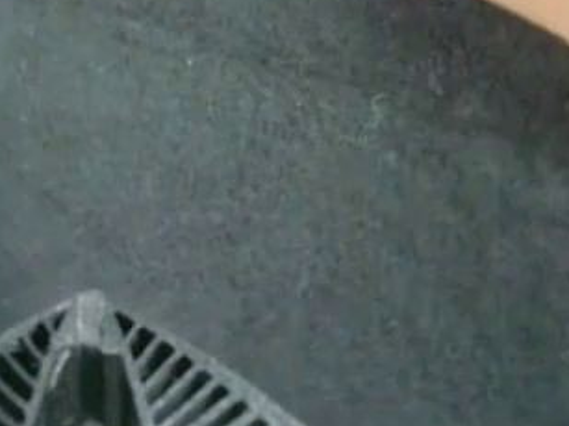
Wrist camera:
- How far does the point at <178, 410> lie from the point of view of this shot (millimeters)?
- The distance from the camera to the point at <178, 410> is 103 mm.
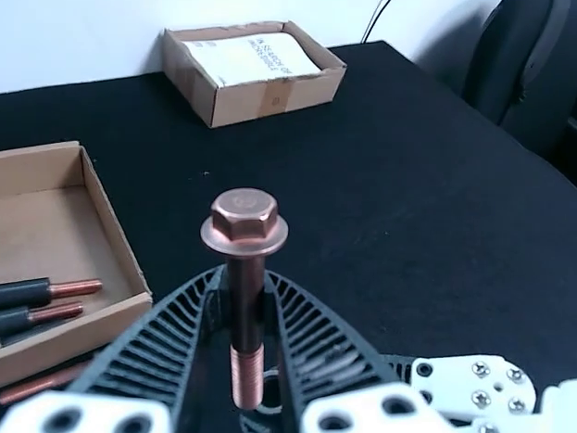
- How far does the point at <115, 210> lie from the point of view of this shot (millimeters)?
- The distance from the camera to the point at <115, 210> is 434 mm.
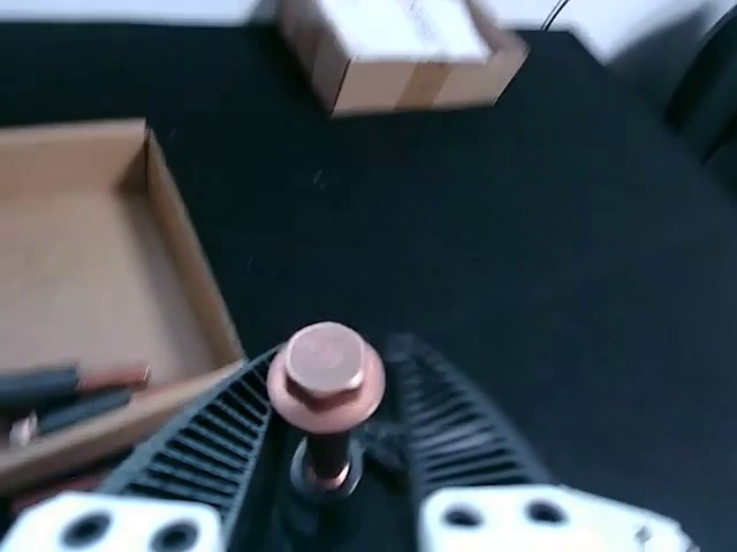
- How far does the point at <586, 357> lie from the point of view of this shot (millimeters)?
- The distance from the camera to the point at <586, 357> is 406 mm.
